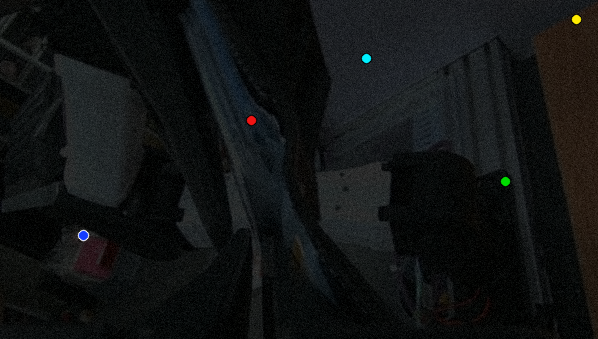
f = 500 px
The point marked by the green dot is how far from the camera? 51.9 cm
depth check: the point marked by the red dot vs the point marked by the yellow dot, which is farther The point marked by the yellow dot
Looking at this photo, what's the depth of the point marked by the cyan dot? 69.9 cm
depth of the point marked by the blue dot 347.1 cm
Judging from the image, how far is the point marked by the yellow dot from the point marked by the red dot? 55.8 cm
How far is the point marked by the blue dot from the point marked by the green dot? 345.4 cm
